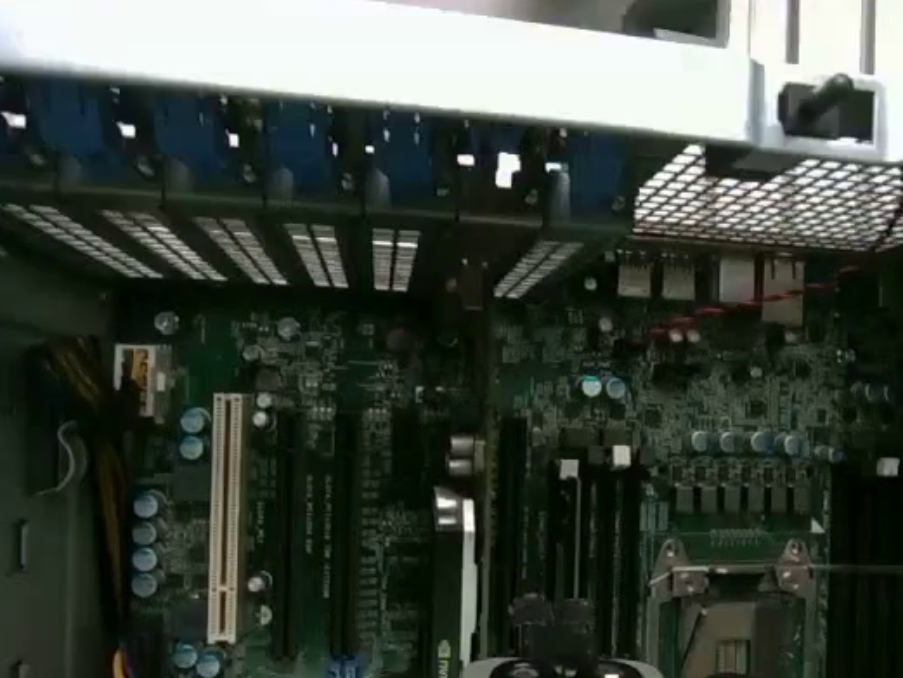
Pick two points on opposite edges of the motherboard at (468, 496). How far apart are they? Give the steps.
Actual span ≈ 28.0 cm
Edge pixels: (133, 528), (846, 462)
Apparent span = √((846 - 133)² + (528 - 462)²) = 716 px
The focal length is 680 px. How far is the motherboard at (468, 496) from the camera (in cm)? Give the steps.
Distance = focal length · actual span / apparent span = 680 · 28.0 / 716 = 26.6 cm
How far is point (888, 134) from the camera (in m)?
0.128
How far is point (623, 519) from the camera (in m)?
0.272
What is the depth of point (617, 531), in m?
0.272
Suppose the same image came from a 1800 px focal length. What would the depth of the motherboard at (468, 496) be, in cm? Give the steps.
Distance = focal length · actual span / apparent span = 1800 · 28.0 / 716 = 70.4 cm
